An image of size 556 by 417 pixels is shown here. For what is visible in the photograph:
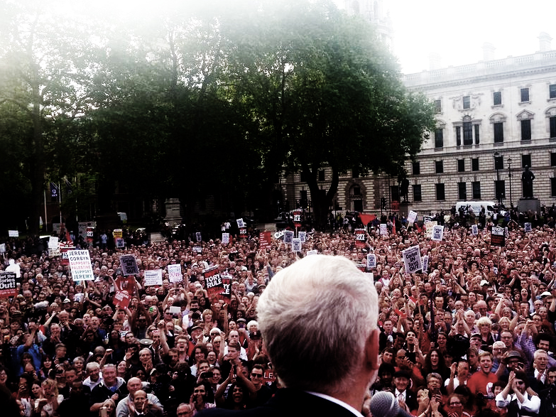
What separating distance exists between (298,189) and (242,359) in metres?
69.2

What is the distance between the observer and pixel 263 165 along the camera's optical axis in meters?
44.5

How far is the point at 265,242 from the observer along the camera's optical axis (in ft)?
77.8

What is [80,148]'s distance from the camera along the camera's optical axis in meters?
37.1

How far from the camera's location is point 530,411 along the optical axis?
6.50 m

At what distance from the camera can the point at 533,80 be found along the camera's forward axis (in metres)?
64.2

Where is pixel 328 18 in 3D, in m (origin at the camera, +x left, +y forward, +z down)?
(-3.21, 41.21, -12.04)

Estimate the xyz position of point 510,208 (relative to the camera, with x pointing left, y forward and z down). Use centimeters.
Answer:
(-2049, 5590, 0)

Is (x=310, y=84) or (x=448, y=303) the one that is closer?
(x=448, y=303)

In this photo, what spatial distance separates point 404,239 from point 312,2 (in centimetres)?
2010

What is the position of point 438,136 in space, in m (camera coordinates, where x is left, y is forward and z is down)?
(-18.01, 71.96, -8.14)

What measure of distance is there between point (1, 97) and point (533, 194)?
51607 millimetres

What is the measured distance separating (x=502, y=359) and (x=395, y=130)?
39467mm

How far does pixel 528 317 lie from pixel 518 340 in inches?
52.2

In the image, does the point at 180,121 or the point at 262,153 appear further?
the point at 262,153

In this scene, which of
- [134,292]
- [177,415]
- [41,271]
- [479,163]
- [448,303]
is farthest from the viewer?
[479,163]

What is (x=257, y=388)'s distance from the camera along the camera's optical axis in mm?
7640

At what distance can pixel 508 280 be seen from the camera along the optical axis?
15090 mm

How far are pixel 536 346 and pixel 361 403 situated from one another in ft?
25.0

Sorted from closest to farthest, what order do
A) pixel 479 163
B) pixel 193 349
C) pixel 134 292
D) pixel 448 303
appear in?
pixel 193 349 → pixel 448 303 → pixel 134 292 → pixel 479 163

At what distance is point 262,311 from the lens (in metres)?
1.98

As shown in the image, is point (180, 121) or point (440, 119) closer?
point (180, 121)

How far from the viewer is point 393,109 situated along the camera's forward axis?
4579 centimetres
